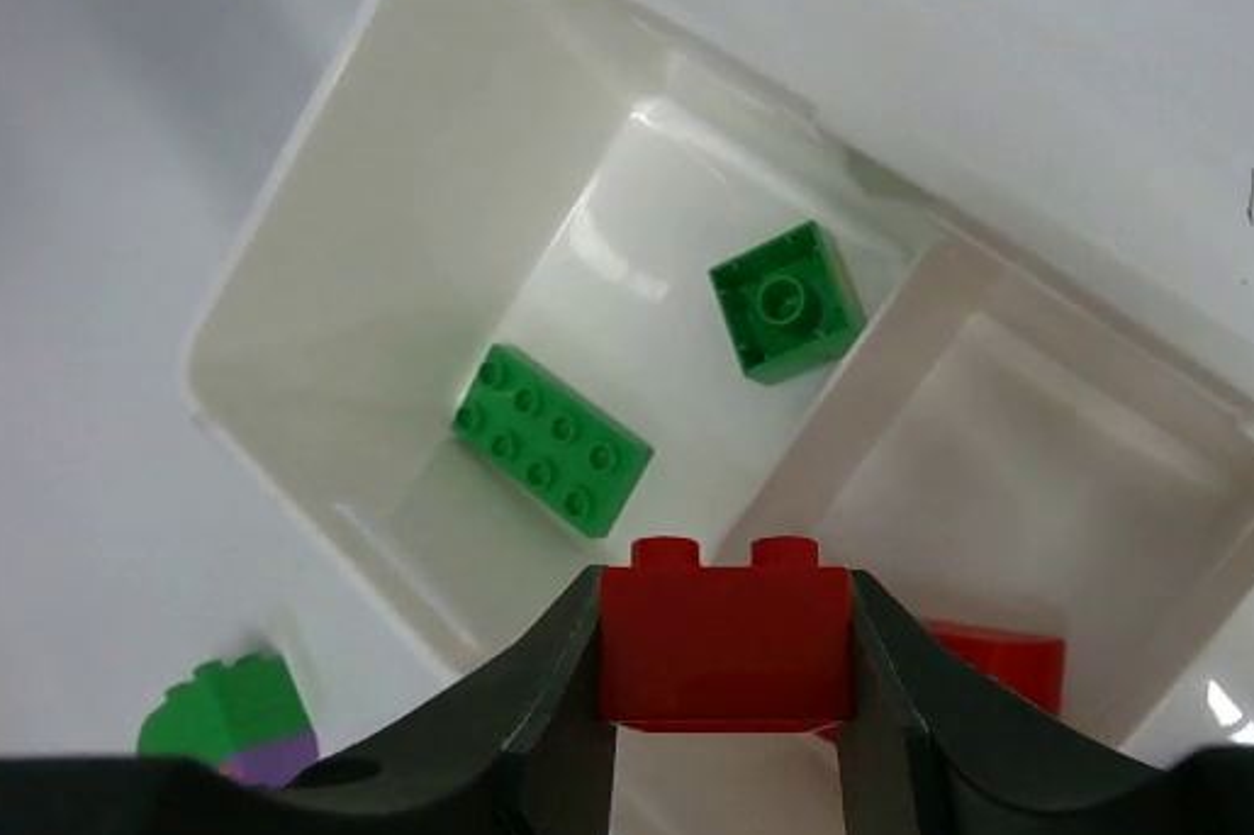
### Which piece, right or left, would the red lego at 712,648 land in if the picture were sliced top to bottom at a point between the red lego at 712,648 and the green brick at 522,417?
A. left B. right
B.

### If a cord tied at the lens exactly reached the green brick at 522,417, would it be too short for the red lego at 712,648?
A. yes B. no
B.

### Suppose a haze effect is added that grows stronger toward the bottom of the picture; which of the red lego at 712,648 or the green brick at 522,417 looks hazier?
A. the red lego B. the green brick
A.

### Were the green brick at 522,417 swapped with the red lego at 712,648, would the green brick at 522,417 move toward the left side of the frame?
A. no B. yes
A.

